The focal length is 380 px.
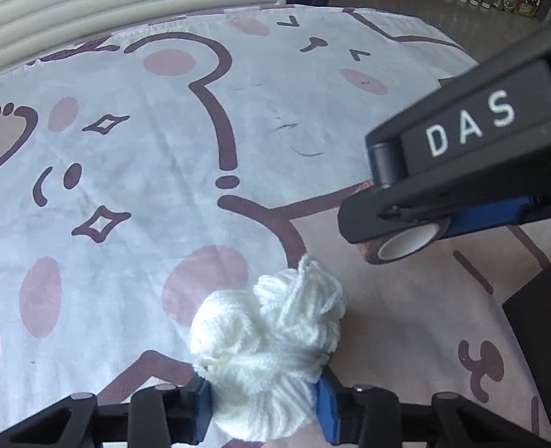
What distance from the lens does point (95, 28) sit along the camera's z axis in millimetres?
345

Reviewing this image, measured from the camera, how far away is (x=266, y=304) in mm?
134

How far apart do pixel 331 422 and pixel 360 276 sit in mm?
113

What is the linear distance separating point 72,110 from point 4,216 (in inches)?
4.47

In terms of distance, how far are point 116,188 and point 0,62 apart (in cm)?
26.5

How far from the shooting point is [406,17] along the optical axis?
17.29 inches

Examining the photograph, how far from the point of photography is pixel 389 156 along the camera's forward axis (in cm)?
8.2

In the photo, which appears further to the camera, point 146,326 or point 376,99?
point 376,99

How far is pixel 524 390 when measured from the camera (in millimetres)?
172

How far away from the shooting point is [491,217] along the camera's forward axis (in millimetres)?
141

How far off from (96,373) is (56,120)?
0.728 feet

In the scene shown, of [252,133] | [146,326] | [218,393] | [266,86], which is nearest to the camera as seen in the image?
[218,393]

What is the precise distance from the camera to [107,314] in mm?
183

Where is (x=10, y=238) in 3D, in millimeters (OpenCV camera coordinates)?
(-174, 3, 208)

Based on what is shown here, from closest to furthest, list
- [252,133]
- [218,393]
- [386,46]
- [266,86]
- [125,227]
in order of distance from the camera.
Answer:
[218,393] → [125,227] → [252,133] → [266,86] → [386,46]

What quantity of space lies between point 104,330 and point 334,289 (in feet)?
0.39

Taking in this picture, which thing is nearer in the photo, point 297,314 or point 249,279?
point 297,314

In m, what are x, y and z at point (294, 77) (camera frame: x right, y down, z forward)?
(0.017, -0.130, 0.321)

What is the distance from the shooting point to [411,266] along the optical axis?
0.701 feet

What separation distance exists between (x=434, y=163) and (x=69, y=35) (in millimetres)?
415

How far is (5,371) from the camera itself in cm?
15.9

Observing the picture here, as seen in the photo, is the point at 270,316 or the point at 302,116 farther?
the point at 302,116

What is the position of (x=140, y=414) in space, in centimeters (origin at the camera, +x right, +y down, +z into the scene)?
(-3.3, 4.5, 7.9)
